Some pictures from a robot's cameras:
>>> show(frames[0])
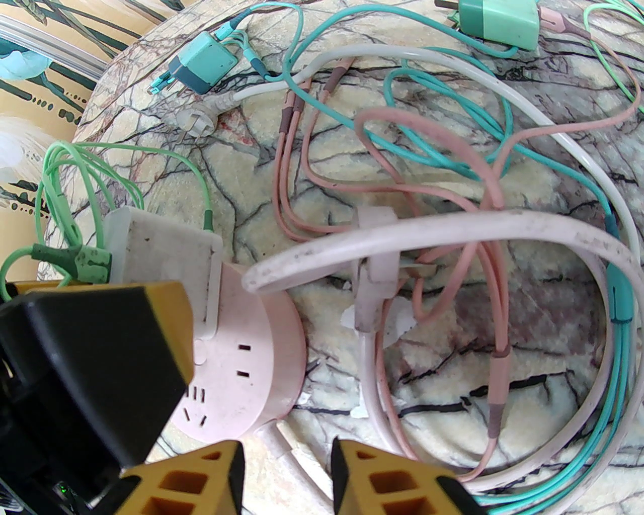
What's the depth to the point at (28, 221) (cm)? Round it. I'd estimate 50 centimetres.
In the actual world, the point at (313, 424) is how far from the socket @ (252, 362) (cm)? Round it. I'd say 5 centimetres.
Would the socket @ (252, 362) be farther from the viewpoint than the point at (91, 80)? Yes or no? no
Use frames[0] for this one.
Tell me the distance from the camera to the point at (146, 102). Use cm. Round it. Approximately 33 centimetres.
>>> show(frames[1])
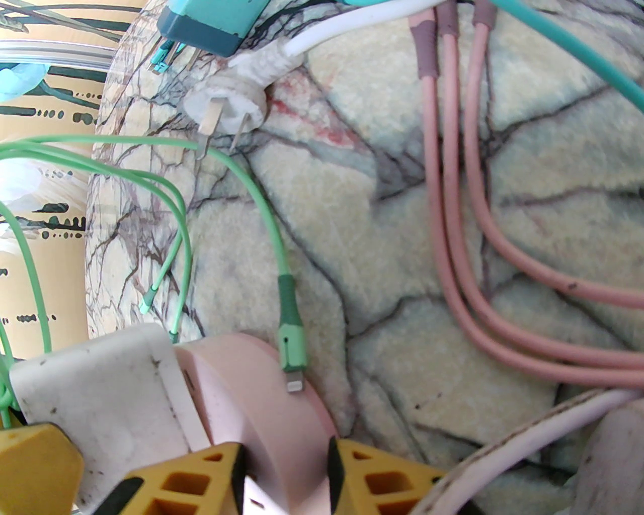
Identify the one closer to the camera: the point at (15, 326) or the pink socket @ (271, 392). Closer: the pink socket @ (271, 392)
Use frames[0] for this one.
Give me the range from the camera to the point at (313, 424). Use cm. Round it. It's about 16 centimetres away.
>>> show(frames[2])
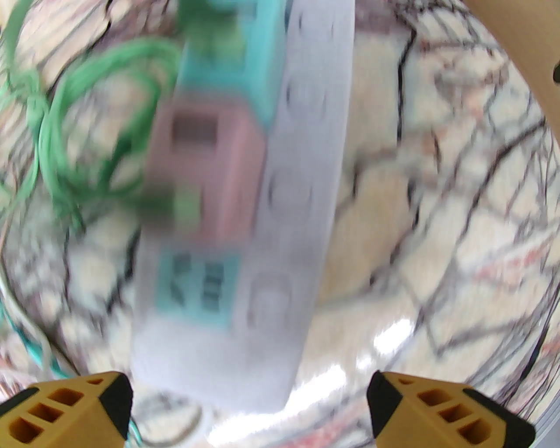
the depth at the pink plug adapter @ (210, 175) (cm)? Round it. That's 7 centimetres.
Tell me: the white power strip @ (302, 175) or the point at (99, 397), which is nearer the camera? The point at (99, 397), by the look of it.
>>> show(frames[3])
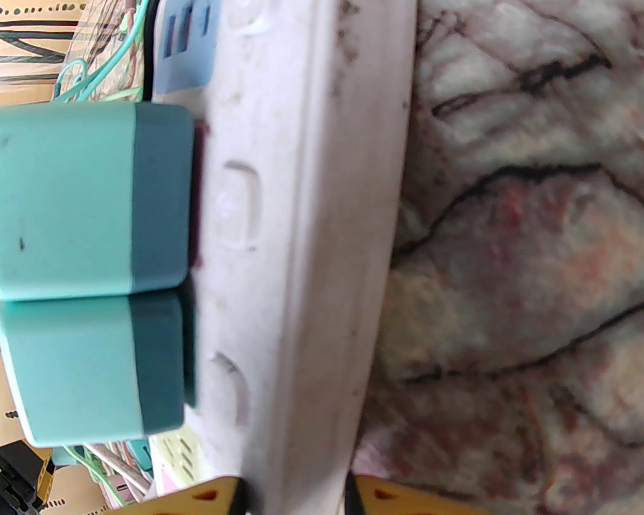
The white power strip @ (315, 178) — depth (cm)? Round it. It's roughly 7 centimetres from the lens.
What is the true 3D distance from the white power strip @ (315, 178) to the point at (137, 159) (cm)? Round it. Somewhere around 4 centimetres.
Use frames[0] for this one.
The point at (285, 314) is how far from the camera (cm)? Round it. Estimated at 16 centimetres.
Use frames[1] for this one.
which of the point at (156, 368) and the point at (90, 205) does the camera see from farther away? The point at (90, 205), I'd say.
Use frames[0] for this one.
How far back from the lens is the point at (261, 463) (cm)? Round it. About 17 centimetres.
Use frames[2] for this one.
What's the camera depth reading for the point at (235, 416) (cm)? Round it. Somewhere near 15 centimetres.
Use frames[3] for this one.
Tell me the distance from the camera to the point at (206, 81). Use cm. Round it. The depth is 8 centimetres.
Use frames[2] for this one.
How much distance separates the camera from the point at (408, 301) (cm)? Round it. 14 centimetres, roughly.
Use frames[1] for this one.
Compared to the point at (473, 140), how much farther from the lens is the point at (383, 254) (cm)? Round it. Depth difference is 2 centimetres.
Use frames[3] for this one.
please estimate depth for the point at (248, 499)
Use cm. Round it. I'd estimate 9 centimetres.
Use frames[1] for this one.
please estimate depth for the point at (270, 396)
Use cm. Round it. About 10 centimetres.
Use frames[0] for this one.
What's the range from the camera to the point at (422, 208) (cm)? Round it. Close to 15 centimetres.
